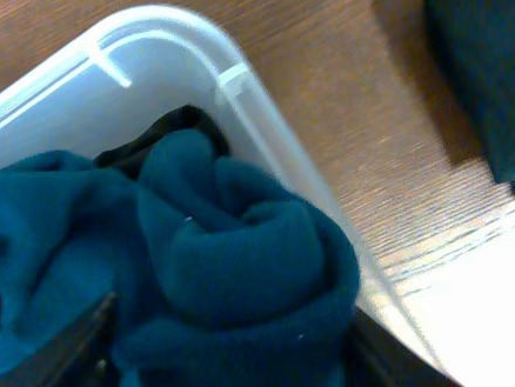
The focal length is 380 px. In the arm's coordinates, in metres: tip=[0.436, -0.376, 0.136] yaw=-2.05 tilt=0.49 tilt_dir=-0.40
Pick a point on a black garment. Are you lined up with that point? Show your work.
Black garment: pixel (513, 18)
Spot straight below the gripper: (221, 311)
Offset right in the picture ≈ 0.144 m
Offset up in the picture ≈ 0.120 m
Picture right, in the arm's axes = (cos(yaw), sin(yaw)) = (cos(-2.05), sin(-2.05)) = (-0.461, -0.887)
Picture up, in the arm's axes = (-sin(yaw), cos(yaw)) = (0.887, -0.461)
Move = offset right · picture right + offset up · picture up = 0.144 · (-0.461, -0.887) + 0.120 · (0.887, -0.461) = (0.040, -0.183) m
Goal = tip + move = (0.436, -0.376) + (0.040, -0.183) = (0.476, -0.559) m
Distance to move = √(0.040² + (-0.183)²) = 0.187 m
Lined up (within 0.02 m)? 0.187 ≥ 0.02, so no
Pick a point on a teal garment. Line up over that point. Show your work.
Teal garment: pixel (222, 259)
Spot straight below the gripper: (221, 311)
Offset right in the picture ≈ 0.001 m
Offset up in the picture ≈ 0.016 m
Picture right, in the arm's axes = (cos(yaw), sin(yaw)) = (cos(-2.05), sin(-2.05)) = (-0.461, -0.887)
Picture up, in the arm's axes = (-sin(yaw), cos(yaw)) = (0.887, -0.461)
Move = offset right · picture right + offset up · picture up = 0.001 · (-0.461, -0.887) + 0.016 · (0.887, -0.461) = (0.014, -0.008) m
Goal = tip + move = (0.436, -0.376) + (0.014, -0.008) = (0.450, -0.384) m
Distance to move = √(0.014² + (-0.008)²) = 0.016 m
Lined up before moving (within 0.02 m)? 0.016 < 0.02, so yes
